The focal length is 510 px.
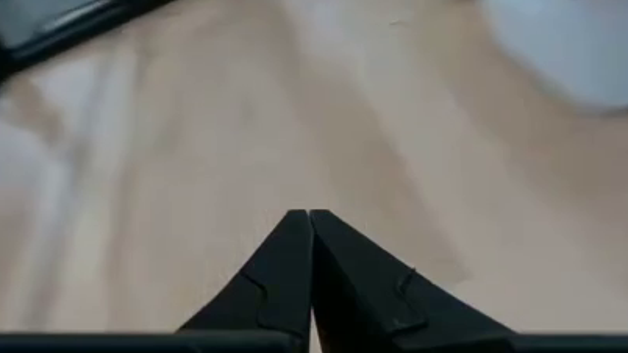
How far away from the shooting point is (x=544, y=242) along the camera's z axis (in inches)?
9.37

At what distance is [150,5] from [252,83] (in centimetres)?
32.9

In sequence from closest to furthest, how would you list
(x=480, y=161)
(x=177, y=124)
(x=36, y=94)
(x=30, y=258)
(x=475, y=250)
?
(x=475, y=250) < (x=480, y=161) < (x=30, y=258) < (x=177, y=124) < (x=36, y=94)

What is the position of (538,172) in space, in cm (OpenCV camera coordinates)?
(11.2, -0.2, 26.7)

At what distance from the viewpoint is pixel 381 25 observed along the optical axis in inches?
16.74

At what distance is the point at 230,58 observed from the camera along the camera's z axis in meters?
0.48

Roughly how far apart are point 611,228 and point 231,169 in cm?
22.0

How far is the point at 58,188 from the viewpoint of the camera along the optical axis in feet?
1.33

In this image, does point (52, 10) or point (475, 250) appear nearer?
point (475, 250)

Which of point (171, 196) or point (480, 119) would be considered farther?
point (171, 196)

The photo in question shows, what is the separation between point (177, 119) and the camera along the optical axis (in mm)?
426

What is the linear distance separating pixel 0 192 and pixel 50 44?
1.032ft

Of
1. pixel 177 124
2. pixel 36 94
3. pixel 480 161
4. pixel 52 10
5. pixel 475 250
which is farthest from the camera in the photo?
pixel 52 10

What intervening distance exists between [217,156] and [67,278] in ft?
0.43

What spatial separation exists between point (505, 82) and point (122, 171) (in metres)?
0.29

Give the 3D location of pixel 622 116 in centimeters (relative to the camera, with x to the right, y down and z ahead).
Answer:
(15.8, -3.2, 27.6)

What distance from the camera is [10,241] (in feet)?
1.22

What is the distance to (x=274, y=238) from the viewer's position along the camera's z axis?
8.9 centimetres

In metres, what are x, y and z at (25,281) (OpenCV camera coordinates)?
(-0.199, 0.073, 0.330)

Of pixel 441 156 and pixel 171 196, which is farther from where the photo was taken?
pixel 171 196

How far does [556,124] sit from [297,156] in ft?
0.50

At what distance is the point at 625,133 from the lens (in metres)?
0.27

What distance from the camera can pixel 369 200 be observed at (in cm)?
28.8
